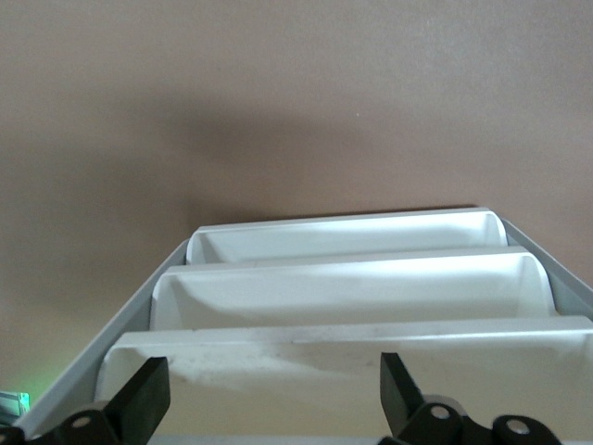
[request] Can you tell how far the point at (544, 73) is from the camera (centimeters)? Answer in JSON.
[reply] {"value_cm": 25.8}
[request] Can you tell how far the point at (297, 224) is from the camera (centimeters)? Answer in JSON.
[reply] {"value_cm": 30.3}
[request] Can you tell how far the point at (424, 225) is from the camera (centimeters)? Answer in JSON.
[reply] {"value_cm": 29.0}
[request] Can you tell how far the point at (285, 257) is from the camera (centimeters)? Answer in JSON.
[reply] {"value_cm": 31.0}
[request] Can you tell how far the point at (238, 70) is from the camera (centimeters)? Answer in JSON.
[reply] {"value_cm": 27.4}
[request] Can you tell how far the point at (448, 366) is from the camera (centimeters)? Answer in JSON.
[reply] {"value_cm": 17.6}
